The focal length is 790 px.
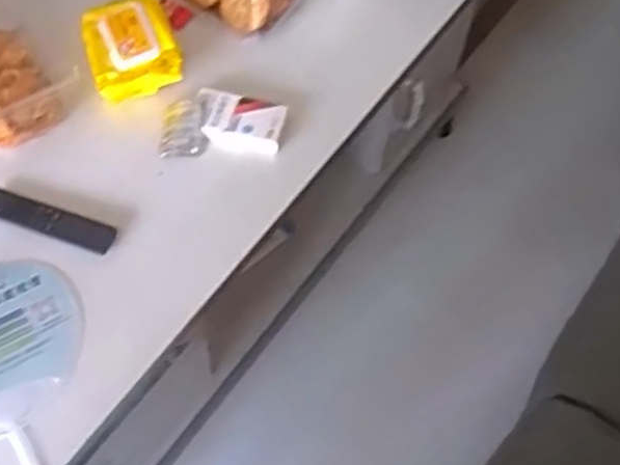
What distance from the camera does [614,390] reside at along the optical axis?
95.3cm

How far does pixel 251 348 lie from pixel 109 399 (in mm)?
418

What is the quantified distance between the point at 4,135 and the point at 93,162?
11.5 cm

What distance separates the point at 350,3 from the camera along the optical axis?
1.069m

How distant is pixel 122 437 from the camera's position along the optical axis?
90.3 centimetres

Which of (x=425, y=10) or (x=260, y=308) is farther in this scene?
(x=260, y=308)

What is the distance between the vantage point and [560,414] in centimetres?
97.1

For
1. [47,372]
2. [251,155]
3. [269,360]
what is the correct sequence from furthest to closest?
[269,360] > [251,155] > [47,372]

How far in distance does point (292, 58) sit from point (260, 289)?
370 mm

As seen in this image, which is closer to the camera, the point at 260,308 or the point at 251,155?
the point at 251,155

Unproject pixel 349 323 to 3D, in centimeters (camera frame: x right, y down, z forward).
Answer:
(6.4, 15.7, 137.2)

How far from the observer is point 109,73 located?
96.1cm

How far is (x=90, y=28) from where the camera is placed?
100.5cm

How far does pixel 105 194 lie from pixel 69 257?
0.340 feet

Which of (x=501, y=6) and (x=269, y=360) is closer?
(x=269, y=360)

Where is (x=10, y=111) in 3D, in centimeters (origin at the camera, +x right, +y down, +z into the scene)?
(-34.6, -14.0, 88.4)

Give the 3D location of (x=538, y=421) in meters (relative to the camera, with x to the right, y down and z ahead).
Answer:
(0.271, 0.229, 0.980)

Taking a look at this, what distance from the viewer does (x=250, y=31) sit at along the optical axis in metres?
1.039

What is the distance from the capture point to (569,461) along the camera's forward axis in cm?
93.0

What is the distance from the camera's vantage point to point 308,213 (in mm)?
1274

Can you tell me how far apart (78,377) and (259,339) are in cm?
43.3

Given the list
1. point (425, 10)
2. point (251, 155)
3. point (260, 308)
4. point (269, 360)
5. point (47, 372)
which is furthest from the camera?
point (269, 360)

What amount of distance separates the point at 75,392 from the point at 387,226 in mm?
793
